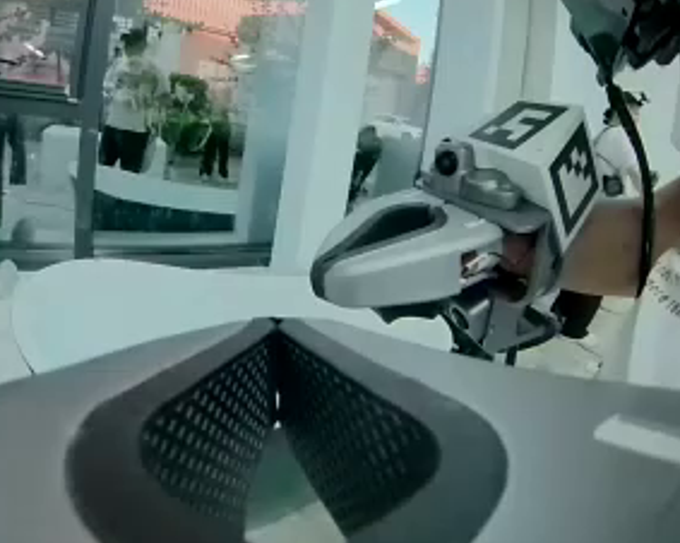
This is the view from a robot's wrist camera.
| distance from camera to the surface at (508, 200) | 21.4 centimeters. |
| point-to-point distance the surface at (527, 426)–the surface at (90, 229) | 141.2 centimeters. |
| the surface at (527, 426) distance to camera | 6.6 centimeters. |
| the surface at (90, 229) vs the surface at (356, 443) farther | The surface at (90, 229). |
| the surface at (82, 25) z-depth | 81.8 centimeters. |
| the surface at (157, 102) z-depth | 116.2 centimeters. |
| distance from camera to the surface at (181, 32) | 106.6 centimeters. |
